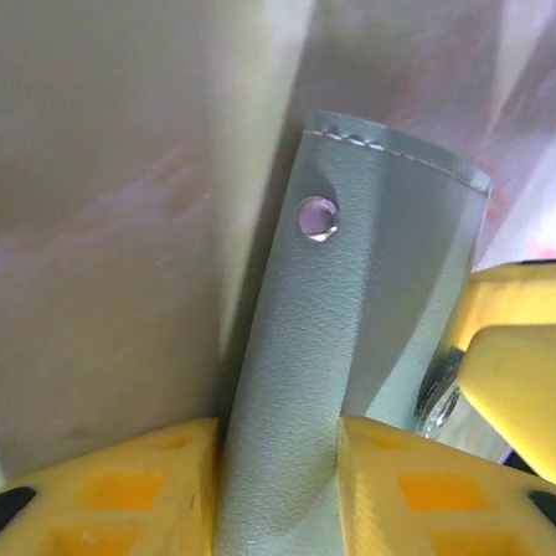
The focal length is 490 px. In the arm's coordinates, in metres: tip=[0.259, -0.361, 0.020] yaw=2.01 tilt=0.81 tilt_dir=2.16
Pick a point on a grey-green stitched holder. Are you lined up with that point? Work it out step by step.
Grey-green stitched holder: at (384, 211)
Where the gripper would land, going straight down: (277, 410)
Offset right in the picture ≈ 0.013 m
Offset up in the picture ≈ 0.040 m
Picture right, in the arm's axes = (cos(yaw), sin(yaw)) = (cos(2.01), sin(2.01)) = (-0.425, 0.905)
Picture up, in the arm's axes = (-sin(yaw), cos(yaw)) = (-0.905, -0.425)
Move = offset right × picture right + offset up × picture up = 0.013 × (-0.425, 0.905) + 0.040 × (-0.905, -0.425) = (-0.042, -0.005) m
Target = tip + move = (0.259, -0.361) + (-0.042, -0.005) = (0.217, -0.366) m
Distance to move = √((-0.042)² + (-0.005)²) = 0.042 m
Lined up (within 0.02 m)? 0.042 ≥ 0.02, so no
